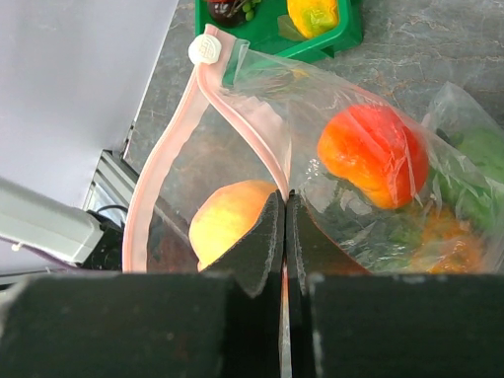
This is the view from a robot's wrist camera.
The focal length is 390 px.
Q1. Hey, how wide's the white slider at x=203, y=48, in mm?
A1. 16 mm or so.

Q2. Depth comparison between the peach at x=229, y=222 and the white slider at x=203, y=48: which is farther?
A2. The farther one is the peach.

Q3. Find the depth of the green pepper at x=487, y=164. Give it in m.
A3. 0.334 m or so.

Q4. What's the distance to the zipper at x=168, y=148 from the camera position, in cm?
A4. Approximately 21.6 cm.

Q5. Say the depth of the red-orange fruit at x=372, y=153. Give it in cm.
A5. It's roughly 25.5 cm from the lens.

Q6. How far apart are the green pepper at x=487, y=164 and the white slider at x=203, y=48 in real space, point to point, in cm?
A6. Around 26.3 cm.

